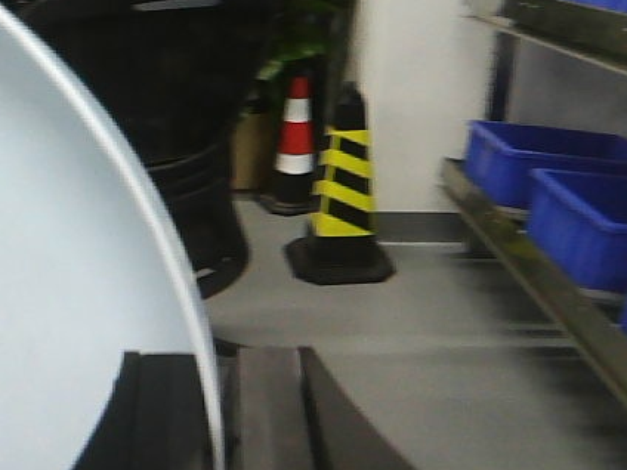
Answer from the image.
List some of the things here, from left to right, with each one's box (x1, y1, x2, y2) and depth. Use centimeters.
- red white traffic cone: [259, 77, 315, 216], 286.9 cm
- yellow black traffic cone: [285, 83, 395, 285], 234.6 cm

